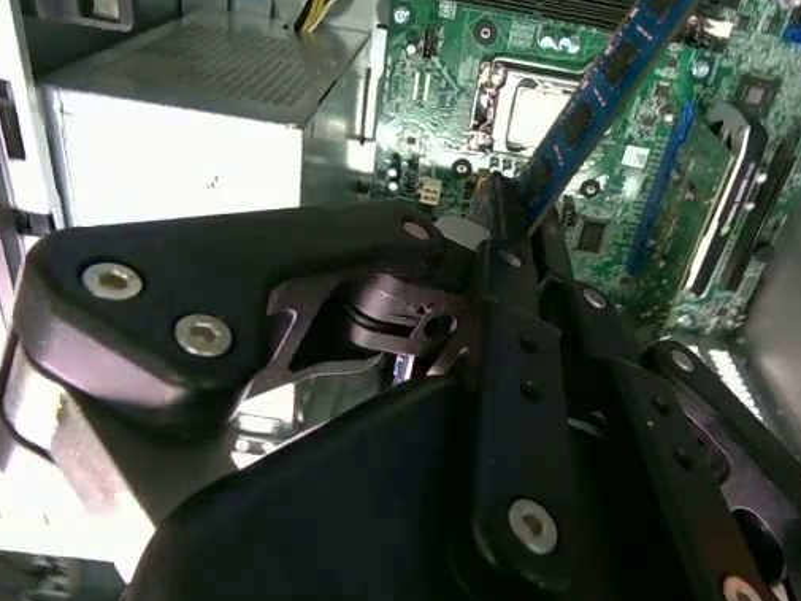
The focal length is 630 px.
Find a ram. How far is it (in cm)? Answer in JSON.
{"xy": [638, 42], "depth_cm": 14.0}
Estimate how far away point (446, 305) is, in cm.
11.8
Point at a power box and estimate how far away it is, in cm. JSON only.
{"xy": [184, 105], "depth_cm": 20.0}
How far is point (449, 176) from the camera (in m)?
0.360
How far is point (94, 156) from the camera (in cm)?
20.4
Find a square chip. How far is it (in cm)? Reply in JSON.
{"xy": [517, 116], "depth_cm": 33.4}
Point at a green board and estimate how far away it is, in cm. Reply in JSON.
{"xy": [438, 76], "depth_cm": 33.1}
